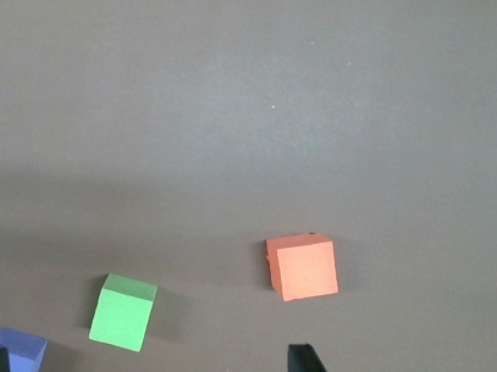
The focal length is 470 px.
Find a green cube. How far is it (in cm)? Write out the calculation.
Position in the image: (125, 303)
Edge pixels: (114, 344), (132, 279)
Size in the image = sqrt((132 - 114)^2 + (344 - 279)^2) = 67 px
Physical size ≈ 7.5 cm
Depth = focal length * physical size / size in the image = 470 * 7.5 / 67 = 52.6 cm
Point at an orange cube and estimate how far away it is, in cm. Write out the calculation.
Position in the image: (302, 260)
Edge pixels: (297, 236), (307, 297)
Size in the image = sqrt((307 - 297)^2 + (297 - 236)^2) = 62 px
Physical size ≈ 6.8 cm
Depth = focal length * physical size / size in the image = 470 * 6.8 / 62 = 51.5 cm
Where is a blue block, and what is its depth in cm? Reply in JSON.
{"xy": [25, 348], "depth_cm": 54.1}
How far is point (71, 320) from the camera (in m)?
0.576
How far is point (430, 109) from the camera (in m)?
0.556
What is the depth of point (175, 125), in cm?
55.6
